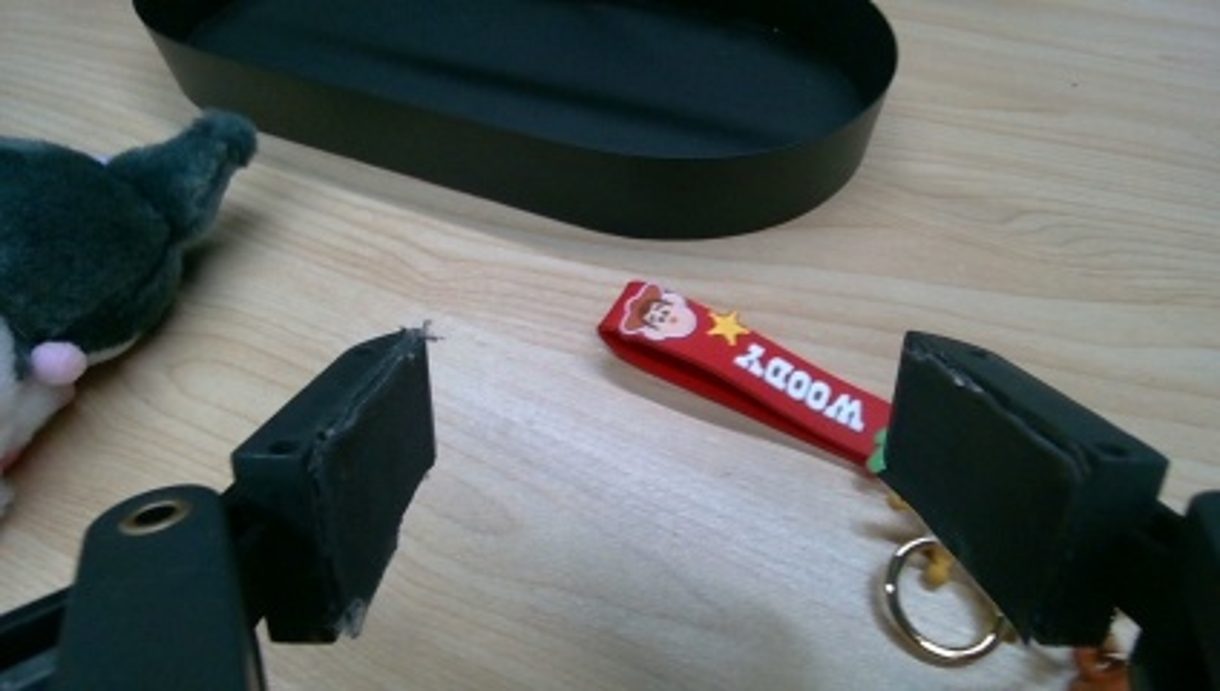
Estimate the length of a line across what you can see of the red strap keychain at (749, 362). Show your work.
Physical size ≈ 2.0 cm
Edges: (729, 407), (762, 334)
Apparent size = √((762 − 729)² + (407 − 334)²) = 80 px
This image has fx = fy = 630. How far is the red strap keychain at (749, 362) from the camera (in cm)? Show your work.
Depth = focal length × physical size ÷ apparent size = 630 × 2.0 ÷ 80 = 15.8 cm
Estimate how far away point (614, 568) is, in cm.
13.0
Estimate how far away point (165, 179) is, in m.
0.165
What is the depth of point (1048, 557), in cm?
6.7
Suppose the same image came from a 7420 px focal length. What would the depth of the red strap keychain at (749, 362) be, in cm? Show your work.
Depth = focal length × physical size ÷ apparent size = 7420 × 2.0 ÷ 80 = 185.5 cm
